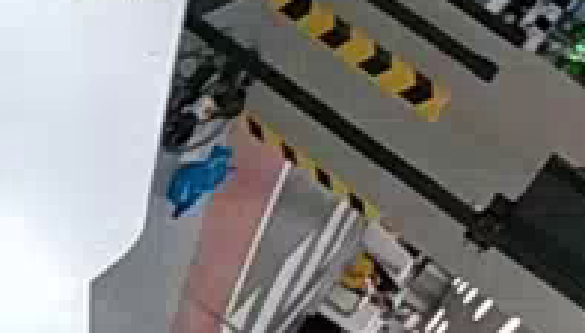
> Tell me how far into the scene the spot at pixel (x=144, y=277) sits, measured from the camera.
134.3 inches
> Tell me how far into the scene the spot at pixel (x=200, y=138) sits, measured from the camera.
106.0 inches
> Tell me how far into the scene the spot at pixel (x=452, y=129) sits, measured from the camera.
94.5 inches
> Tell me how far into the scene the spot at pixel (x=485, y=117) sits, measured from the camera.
94.2 inches
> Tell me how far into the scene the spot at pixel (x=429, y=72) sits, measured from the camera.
96.5 inches
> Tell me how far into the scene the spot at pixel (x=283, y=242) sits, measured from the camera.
231.5 inches
